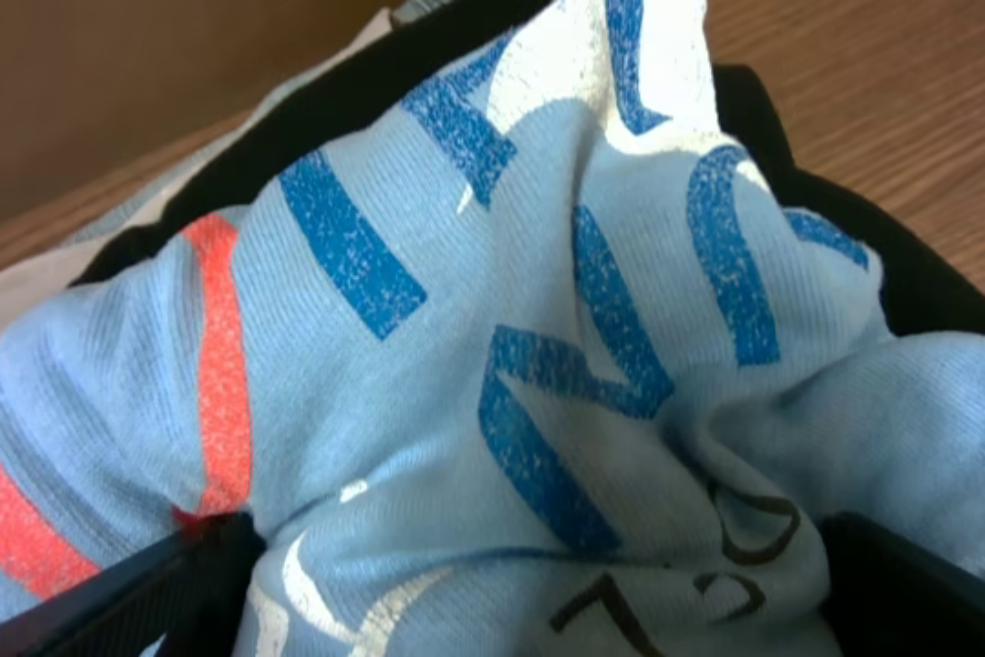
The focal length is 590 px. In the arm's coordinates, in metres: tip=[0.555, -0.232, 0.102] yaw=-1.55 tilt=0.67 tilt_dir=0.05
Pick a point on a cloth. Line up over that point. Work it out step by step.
Cloth: pixel (528, 365)
Where the gripper would land: (535, 543)
Offset right in the image ≈ 0.000 m
Offset up in the image ≈ 0.026 m
Image right, in the arm's axes = (cos(yaw), sin(yaw)) = (cos(-1.55), sin(-1.55)) = (0.021, -1.000)
Image up, in the arm's axes = (-sin(yaw), cos(yaw)) = (1.000, 0.021)
Move = offset right × image right + offset up × image up = 0.000 × (0.021, -1.000) + 0.026 × (1.000, 0.021) = (0.026, 0.001) m
New position = tip + move = (0.555, -0.232) + (0.026, 0.001) = (0.581, -0.231) m
Distance to move = √(0.026² + 0.001²) = 0.026 m
Lined up to begin with (within 0.02 m)? 0.026 ≥ 0.02, so no
